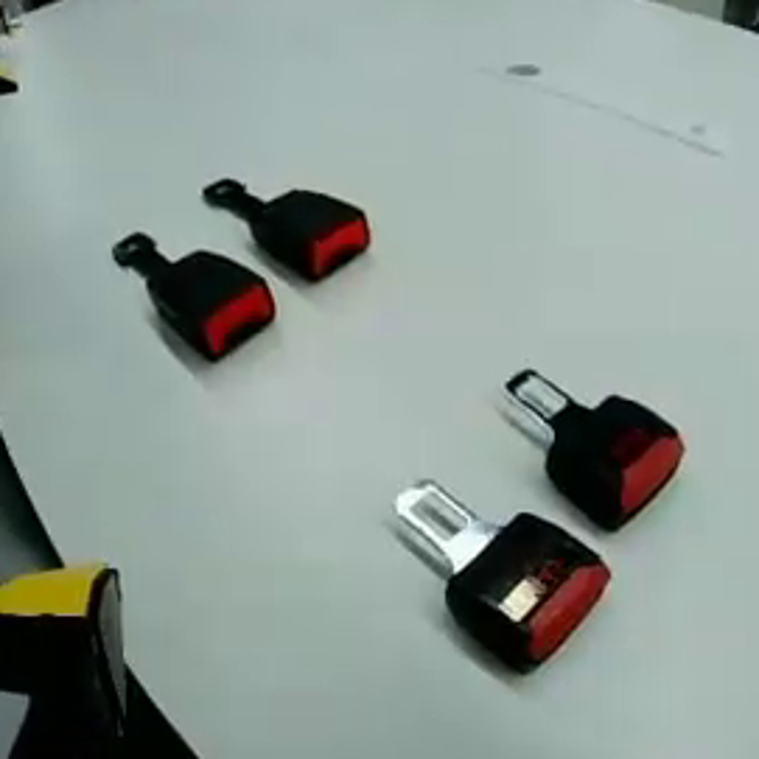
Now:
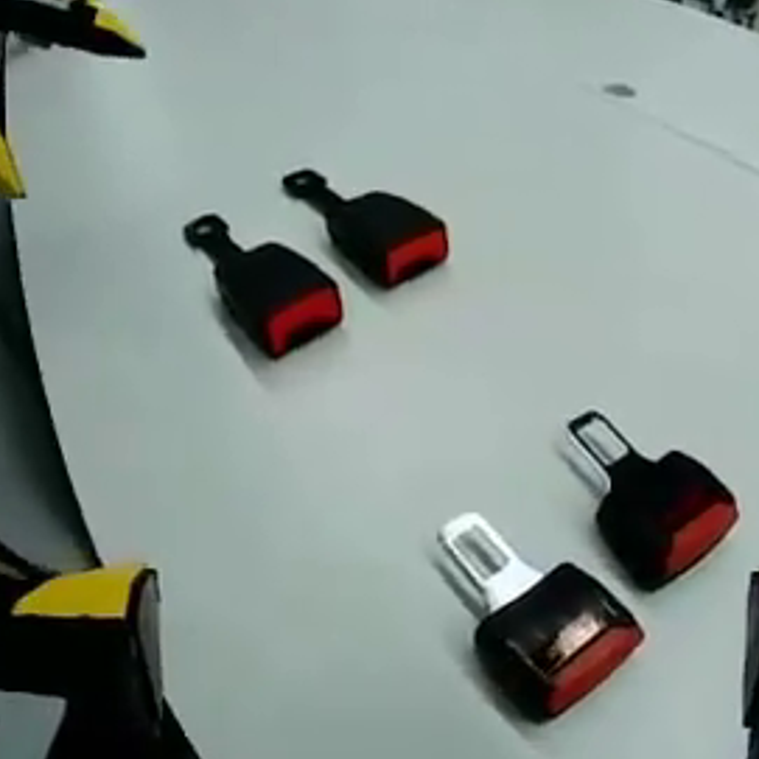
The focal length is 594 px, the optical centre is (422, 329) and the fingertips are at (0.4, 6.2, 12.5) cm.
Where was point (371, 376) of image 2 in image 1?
[309, 366]
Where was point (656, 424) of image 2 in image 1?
[593, 377]
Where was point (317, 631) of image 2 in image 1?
[289, 614]
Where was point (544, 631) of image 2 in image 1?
[513, 581]
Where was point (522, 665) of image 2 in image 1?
[497, 617]
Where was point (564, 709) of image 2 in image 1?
[545, 656]
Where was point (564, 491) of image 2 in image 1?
[510, 447]
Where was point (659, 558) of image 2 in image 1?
[614, 497]
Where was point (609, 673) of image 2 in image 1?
[583, 614]
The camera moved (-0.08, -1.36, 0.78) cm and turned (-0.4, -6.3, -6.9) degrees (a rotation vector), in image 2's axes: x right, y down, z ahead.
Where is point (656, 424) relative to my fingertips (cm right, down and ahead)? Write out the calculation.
Match in image 1: (593, 377)
Lens distortion: too large to triangulate
Depth ≈ 29.2 cm
Right of the camera ≈ 12.3 cm
Down from the camera ≈ 5.0 cm
From the fingertips = (right, down, depth) − fingertips = (12.3, 5.0, 29.2) − (0.4, 6.2, 12.5) = (11.9, -1.2, 16.7) cm
Is that point where the fingertips would close? no
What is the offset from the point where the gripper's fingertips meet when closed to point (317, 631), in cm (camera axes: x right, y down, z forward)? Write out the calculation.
Match in image 1: (289, 614)
Lens distortion: too large to triangulate
Depth ≈ 21.2 cm
Right of the camera ≈ -4.2 cm
Down from the camera ≈ 12.0 cm
From the fingertips = (right, down, depth) − fingertips = (-4.2, 12.0, 21.2) − (0.4, 6.2, 12.5) = (-4.6, 5.8, 8.7) cm
Is that point where the fingertips would close? no
